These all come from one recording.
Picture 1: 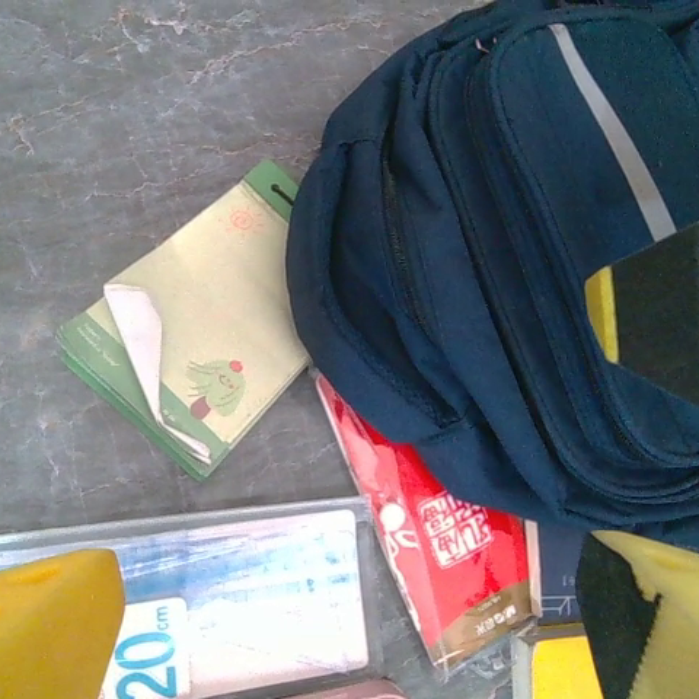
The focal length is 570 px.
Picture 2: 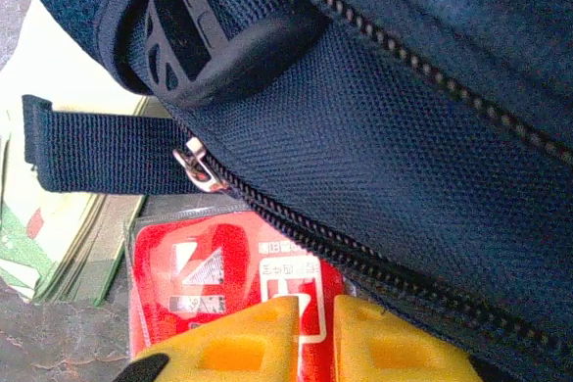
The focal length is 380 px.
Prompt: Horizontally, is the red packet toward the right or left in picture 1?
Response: Right.

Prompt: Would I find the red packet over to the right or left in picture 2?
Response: Left.

